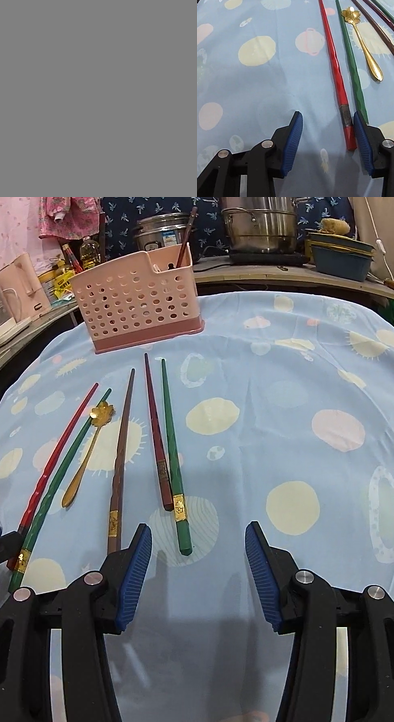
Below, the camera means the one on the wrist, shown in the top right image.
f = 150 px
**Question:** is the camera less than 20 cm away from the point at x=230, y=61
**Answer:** yes

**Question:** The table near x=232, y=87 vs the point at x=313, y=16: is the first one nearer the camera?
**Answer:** yes

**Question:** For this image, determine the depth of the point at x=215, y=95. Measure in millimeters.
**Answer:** 147 mm

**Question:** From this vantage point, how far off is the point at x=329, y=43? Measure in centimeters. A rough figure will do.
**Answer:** 16 cm

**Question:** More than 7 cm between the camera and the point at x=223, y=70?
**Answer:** yes

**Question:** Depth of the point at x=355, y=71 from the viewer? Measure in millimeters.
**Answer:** 145 mm

